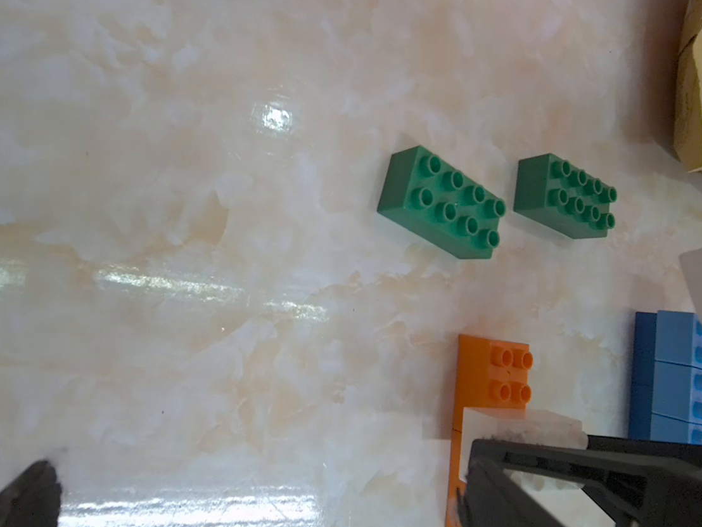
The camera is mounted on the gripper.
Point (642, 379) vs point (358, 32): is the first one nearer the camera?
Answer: No
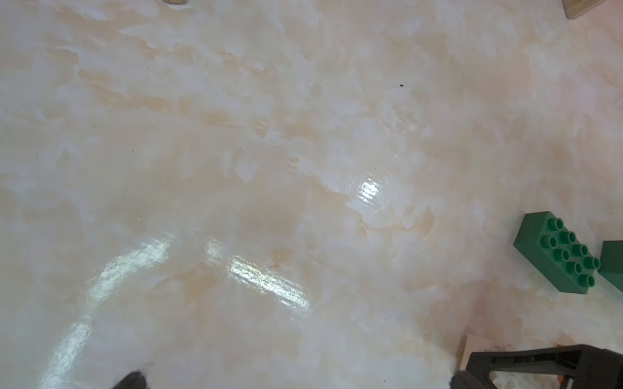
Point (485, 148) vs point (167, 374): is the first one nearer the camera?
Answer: No
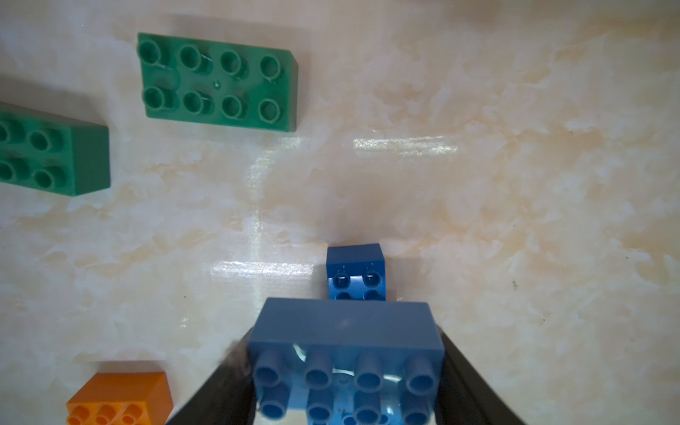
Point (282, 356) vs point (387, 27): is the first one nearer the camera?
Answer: Yes
